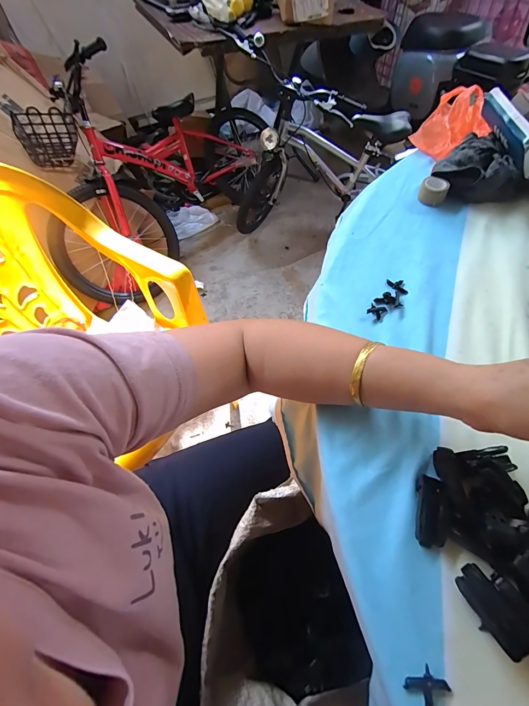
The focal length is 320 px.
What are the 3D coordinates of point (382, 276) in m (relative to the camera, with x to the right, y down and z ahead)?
(0.148, -0.097, 0.383)

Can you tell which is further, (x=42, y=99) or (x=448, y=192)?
(x=42, y=99)

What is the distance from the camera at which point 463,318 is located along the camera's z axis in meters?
0.341

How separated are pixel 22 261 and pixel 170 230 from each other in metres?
0.852

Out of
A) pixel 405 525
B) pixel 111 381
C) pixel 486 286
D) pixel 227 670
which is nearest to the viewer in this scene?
pixel 111 381

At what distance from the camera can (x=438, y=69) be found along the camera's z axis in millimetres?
1456

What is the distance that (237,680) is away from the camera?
43.8 cm

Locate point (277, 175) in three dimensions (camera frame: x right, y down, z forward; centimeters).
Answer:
(6.5, -83.1, 143.4)

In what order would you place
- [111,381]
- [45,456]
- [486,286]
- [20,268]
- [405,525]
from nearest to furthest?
[45,456] → [111,381] → [405,525] → [486,286] → [20,268]

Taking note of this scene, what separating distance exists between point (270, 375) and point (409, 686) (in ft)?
0.727

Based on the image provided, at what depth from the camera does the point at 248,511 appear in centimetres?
44.4

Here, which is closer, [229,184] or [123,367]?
[123,367]

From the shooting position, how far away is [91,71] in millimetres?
1999

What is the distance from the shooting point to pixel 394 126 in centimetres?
115.4

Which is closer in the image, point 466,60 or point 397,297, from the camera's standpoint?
point 397,297

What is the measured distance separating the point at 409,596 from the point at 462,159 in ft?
1.721

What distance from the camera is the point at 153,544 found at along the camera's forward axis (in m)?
0.250

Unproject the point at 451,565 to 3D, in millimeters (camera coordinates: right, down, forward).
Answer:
(138, 154, 243)

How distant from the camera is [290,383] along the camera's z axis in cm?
29.5

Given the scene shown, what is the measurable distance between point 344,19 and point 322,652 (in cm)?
210.0

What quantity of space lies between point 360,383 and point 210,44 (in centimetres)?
148.4

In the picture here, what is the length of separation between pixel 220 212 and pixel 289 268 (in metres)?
0.634

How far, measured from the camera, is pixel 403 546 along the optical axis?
0.250 meters
